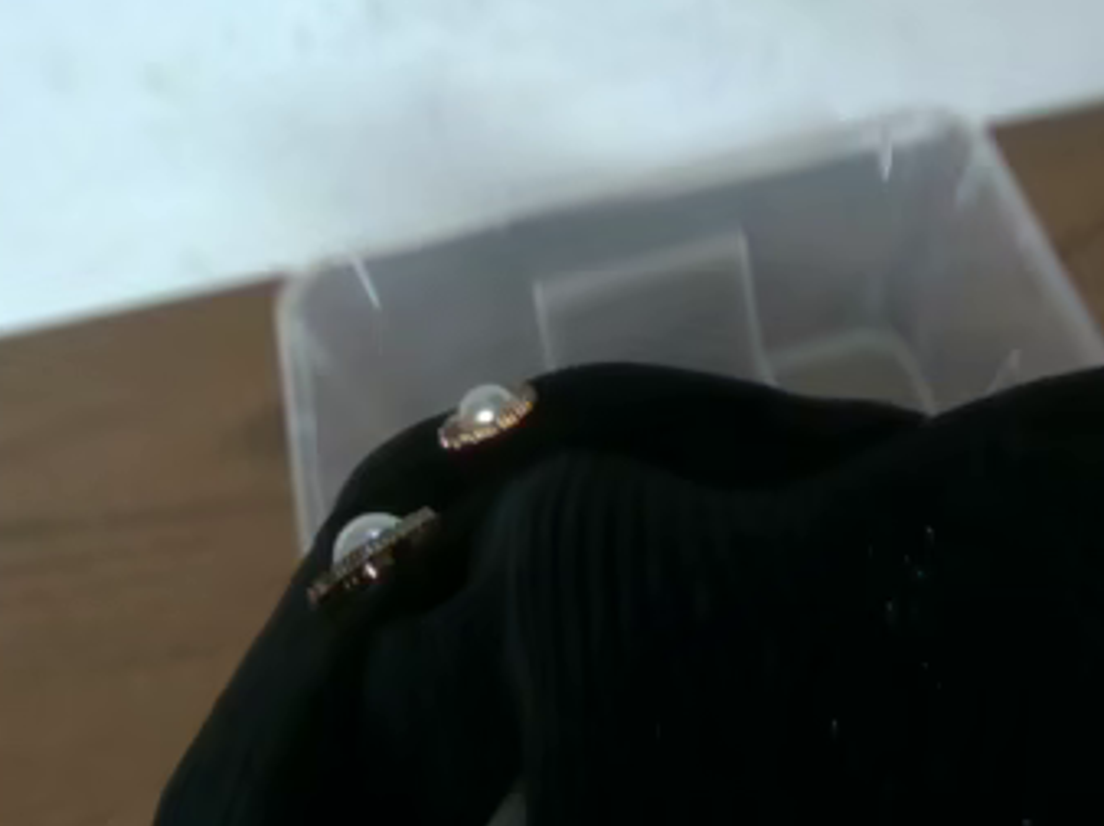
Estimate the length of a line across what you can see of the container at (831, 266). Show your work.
Physical size ~ 27.3 cm
Edges: (289, 421), (1040, 233)
Size in the image = sqrt((1040 - 289)**2 + (421 - 233)**2) = 774 px
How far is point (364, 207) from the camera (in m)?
0.538
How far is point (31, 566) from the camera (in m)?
0.500
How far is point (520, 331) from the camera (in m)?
0.454
